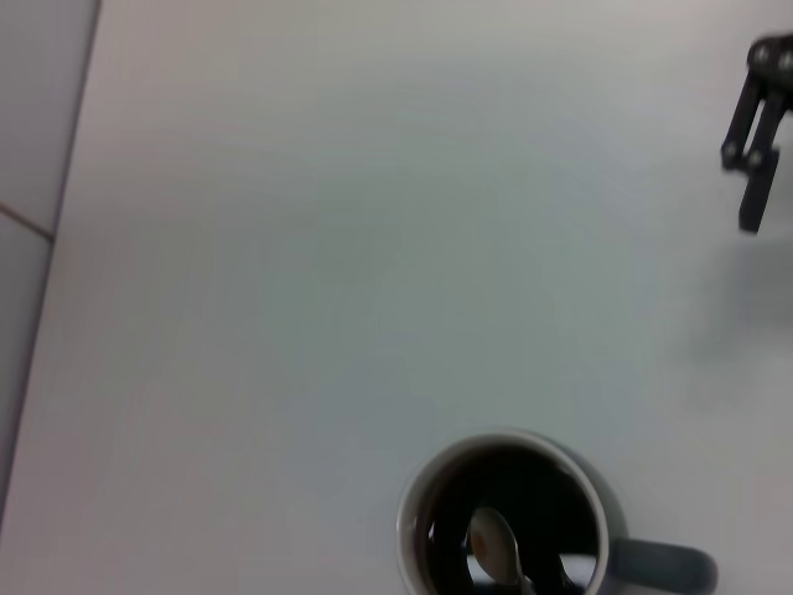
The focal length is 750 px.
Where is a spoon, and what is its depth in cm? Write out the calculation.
Pixel: (493, 544)
Opposite edges: (477, 561), (517, 547)
Size in the image = √((517 − 477)² + (561 − 547)²) = 42 px
Physical size ≈ 2.0 cm
Distance = focal length × physical size ÷ size in the image = 750 × 2.0 ÷ 42 = 35.7 cm
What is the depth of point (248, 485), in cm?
41.0
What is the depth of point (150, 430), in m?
0.439
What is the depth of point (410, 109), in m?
0.465
